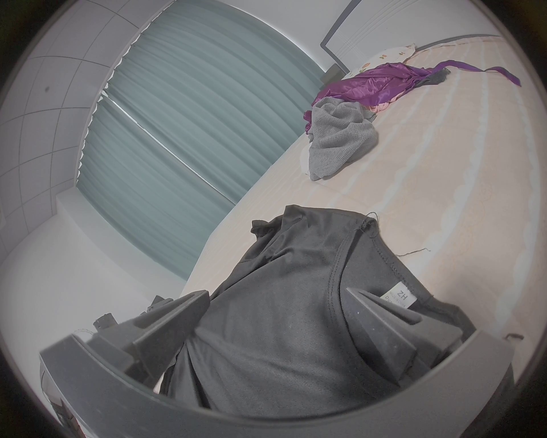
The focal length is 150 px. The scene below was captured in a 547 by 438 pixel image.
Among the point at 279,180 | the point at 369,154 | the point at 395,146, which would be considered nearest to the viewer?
the point at 395,146

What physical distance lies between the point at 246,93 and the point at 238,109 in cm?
18.3

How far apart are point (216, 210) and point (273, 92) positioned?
4.561 feet

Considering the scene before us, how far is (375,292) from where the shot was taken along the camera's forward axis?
0.097 meters

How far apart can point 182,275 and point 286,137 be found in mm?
2473

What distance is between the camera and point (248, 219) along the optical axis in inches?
22.64

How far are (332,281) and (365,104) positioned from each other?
1.395 feet

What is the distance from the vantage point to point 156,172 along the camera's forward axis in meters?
1.373

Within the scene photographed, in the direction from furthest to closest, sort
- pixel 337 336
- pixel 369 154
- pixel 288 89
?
pixel 288 89
pixel 369 154
pixel 337 336

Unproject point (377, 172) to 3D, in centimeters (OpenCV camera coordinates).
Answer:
(14.8, -6.6, 17.8)

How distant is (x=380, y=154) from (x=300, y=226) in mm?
176

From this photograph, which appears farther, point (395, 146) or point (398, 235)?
point (395, 146)

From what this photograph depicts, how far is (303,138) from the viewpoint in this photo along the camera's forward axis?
825 millimetres

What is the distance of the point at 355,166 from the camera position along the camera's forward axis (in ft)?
0.753

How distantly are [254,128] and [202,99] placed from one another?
0.620m

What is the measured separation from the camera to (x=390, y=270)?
0.321ft

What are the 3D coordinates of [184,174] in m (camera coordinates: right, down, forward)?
(-0.964, -0.491, 1.421)

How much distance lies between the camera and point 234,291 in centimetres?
24.8

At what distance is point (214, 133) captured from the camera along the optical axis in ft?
4.192

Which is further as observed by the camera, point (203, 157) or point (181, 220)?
point (181, 220)

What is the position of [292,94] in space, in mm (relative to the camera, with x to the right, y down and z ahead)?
(189, -1217, 1172)

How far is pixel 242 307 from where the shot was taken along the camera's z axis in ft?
0.694
